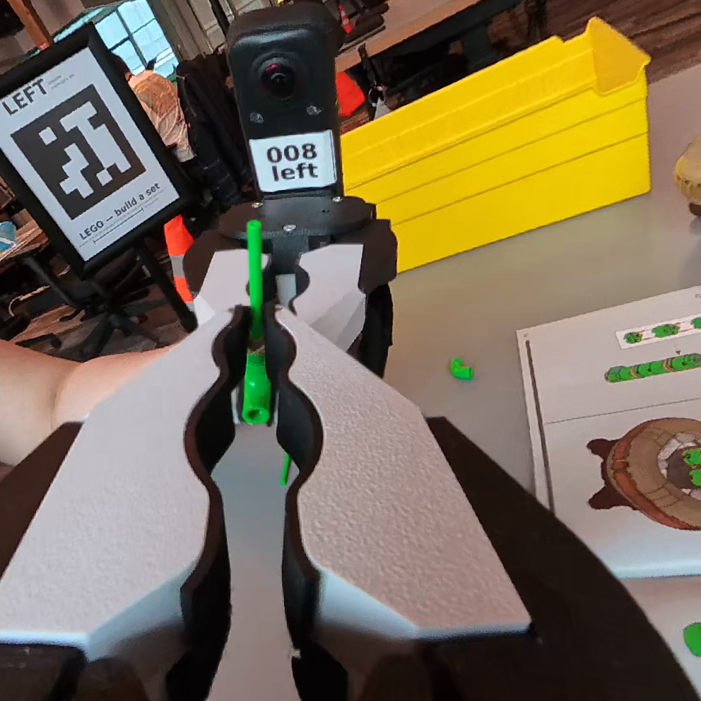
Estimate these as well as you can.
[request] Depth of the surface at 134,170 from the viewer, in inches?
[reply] 36 in, roughly.
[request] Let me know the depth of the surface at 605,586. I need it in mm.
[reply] Approximately 74 mm.
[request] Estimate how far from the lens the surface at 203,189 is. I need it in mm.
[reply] Depth: 3419 mm.
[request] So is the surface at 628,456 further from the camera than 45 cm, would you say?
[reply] No
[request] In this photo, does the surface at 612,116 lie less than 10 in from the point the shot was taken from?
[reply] No
